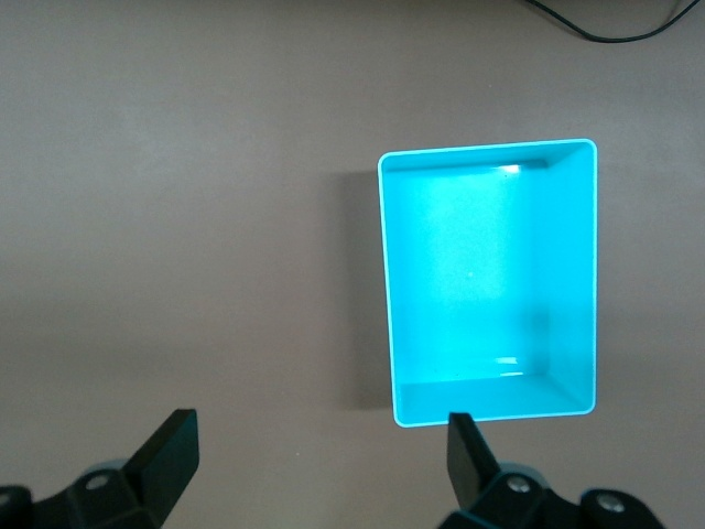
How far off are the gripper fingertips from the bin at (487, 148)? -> 39.2 cm.
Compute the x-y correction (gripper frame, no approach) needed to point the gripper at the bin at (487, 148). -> Right 16.0 cm, up 15.3 cm.
